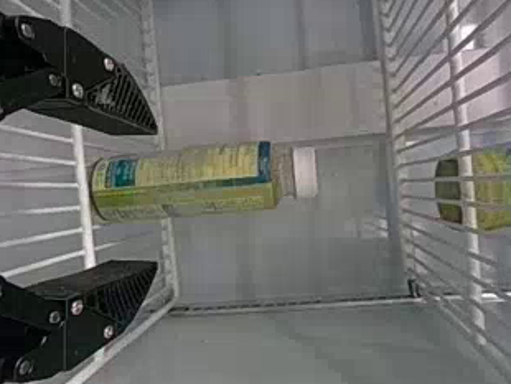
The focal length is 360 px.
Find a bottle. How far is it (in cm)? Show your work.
Position in the image: (190, 182)
Endpoints: (91, 191), (316, 170)
Size in the image = sqrt((316 - 91)^2 + (191 - 170)^2) = 226 px
Physical size ≈ 17.5 cm
Depth = focal length * physical size / size in the image = 360 * 17.5 / 226 = 27.9 cm
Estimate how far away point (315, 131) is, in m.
0.423
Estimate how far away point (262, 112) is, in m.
0.428
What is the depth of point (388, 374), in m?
0.246
